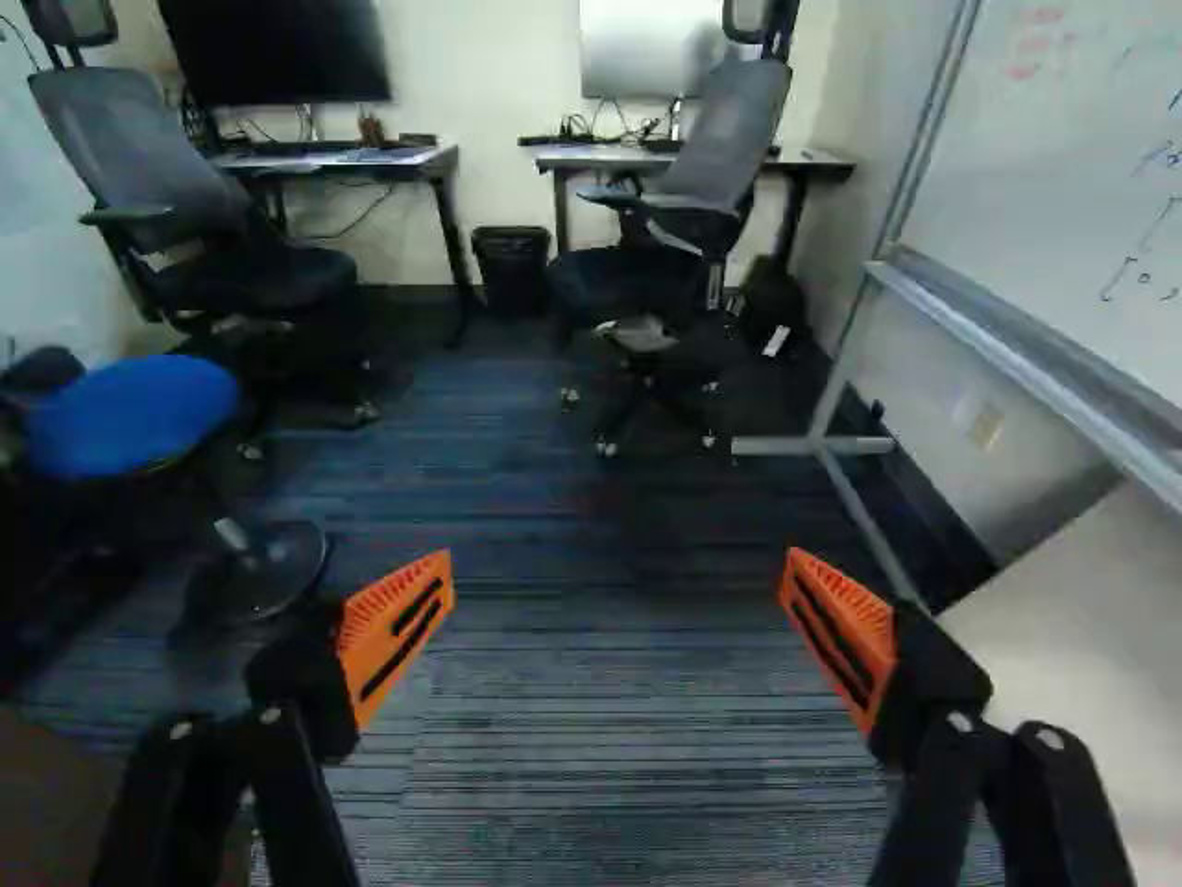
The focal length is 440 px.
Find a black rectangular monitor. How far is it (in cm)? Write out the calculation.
Location: (244, 50)
Endpoints: (178, 53), (383, 53)
Size in the image = 383 − 178 = 205 px
Real size ≈ 82.3 cm
Depth = focal length × real size ÷ size in the image = 440 × 82.3 ÷ 205 = 176.6 cm
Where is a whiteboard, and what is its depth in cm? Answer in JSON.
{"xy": [1048, 198], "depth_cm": 66.9}
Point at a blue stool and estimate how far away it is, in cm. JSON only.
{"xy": [117, 424], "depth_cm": 72.8}
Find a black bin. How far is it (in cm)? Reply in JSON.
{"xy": [510, 254], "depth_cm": 217.1}
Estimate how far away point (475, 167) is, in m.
2.111
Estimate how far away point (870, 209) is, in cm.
163.7
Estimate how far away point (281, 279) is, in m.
1.348
